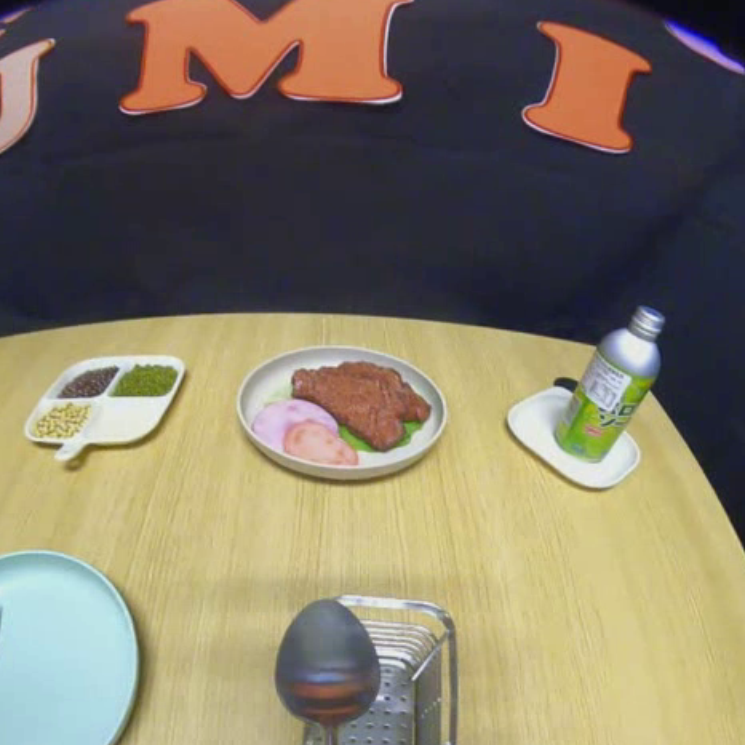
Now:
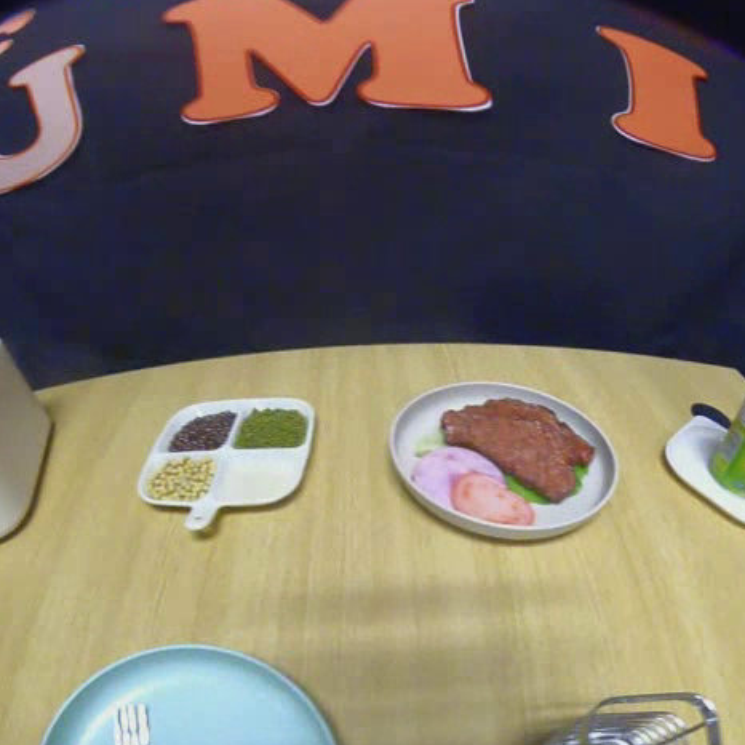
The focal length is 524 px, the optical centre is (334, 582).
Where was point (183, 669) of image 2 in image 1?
[30, 572]
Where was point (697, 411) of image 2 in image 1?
[559, 383]
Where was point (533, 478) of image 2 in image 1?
[363, 429]
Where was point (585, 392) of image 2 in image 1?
[446, 360]
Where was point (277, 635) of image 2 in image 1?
[114, 551]
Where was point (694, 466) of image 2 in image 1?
[537, 429]
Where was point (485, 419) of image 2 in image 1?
[331, 377]
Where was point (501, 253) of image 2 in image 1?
[393, 234]
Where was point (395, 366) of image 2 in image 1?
[273, 332]
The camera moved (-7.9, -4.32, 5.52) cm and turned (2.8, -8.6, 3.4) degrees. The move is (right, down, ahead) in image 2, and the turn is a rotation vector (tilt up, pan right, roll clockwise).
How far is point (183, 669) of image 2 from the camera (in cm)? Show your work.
Match in image 1: (30, 572)
Lens distortion: too large to triangulate
Depth: about 33.8 cm
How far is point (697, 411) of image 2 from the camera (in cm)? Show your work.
Match in image 1: (559, 383)
Lens distortion: too large to triangulate
Depth: about 47.6 cm
